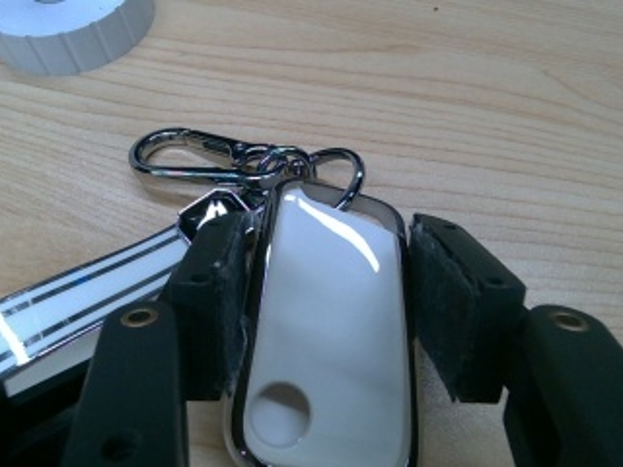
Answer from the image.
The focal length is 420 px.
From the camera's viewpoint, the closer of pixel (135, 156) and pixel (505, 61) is pixel (135, 156).
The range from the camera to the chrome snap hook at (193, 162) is 12.6 centimetres.
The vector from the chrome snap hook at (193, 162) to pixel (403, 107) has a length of 7.0 centimetres.
